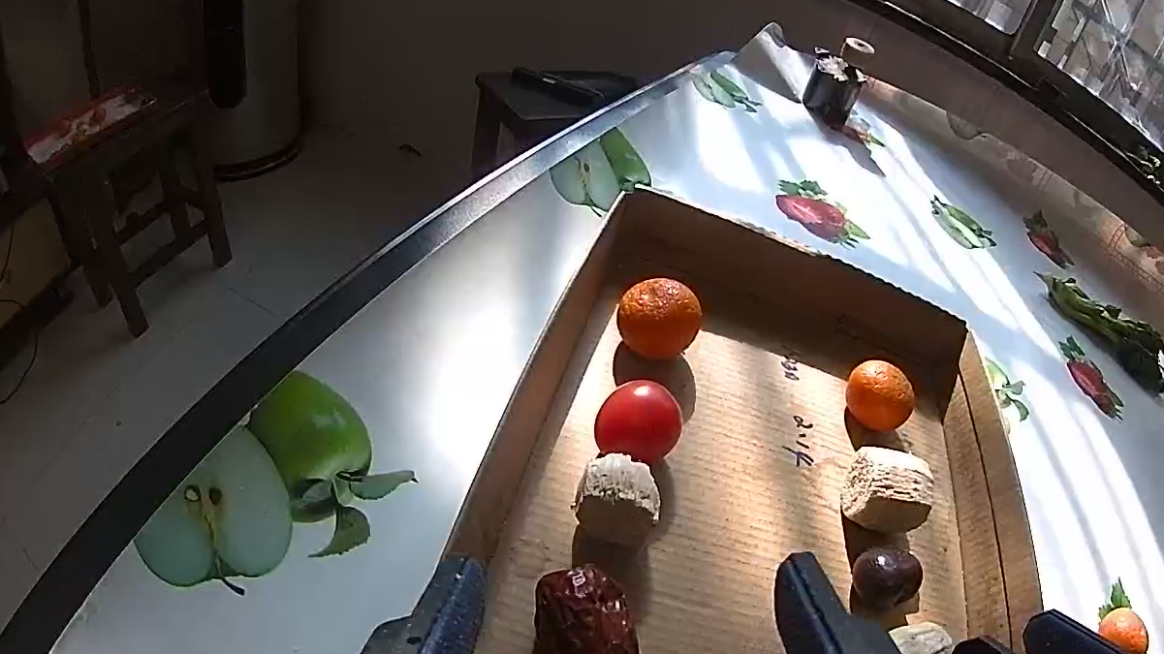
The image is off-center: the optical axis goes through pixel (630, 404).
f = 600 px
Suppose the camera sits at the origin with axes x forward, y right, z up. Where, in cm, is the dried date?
(15.7, -1.2, -6.3)
